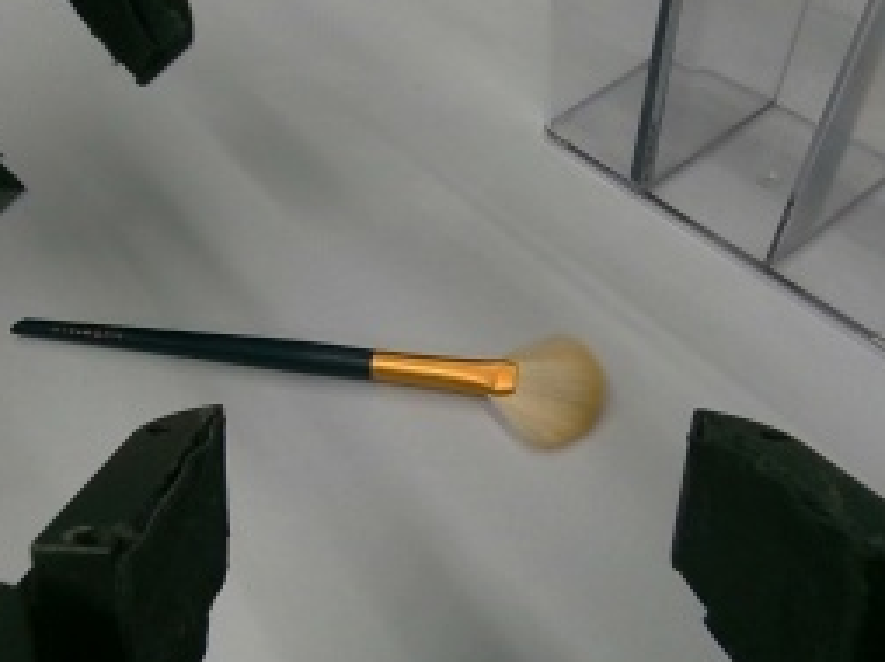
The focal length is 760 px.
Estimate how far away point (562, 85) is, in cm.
22.2
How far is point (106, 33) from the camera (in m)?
0.159
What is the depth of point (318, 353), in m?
0.192
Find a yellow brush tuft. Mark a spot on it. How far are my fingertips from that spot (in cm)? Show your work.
Where the fingertips would meet: at (438, 445), depth: about 11.2 cm
Yellow brush tuft: at (552, 409), depth: about 17.4 cm
Forward = object depth - fingertip depth = 17.4 - 11.2 = 6.2 cm
Right of the fingertips: about 3.1 cm
Down from the fingertips: about -0.5 cm
Total distance = sqrt(forward^2 + right^2 + down^2) = sqrt(6.2^2 + 3.1^2 + (-0.5)^2) = 6.9 cm
